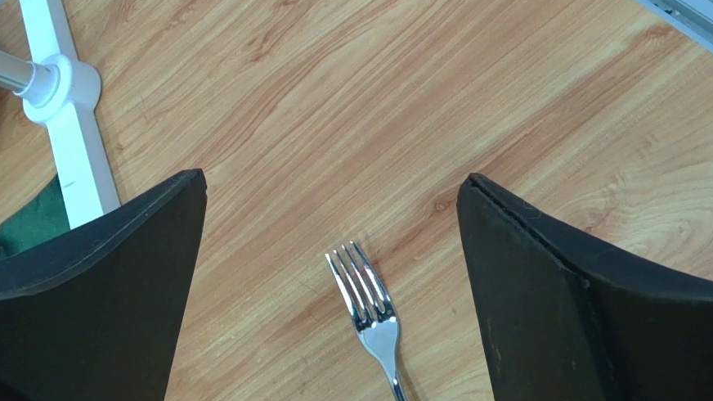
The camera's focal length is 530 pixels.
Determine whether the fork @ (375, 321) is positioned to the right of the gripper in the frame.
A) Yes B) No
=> A
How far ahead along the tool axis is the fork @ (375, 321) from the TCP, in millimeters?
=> 11mm
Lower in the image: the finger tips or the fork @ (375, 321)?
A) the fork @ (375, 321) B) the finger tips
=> A
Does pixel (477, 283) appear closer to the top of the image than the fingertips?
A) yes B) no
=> B
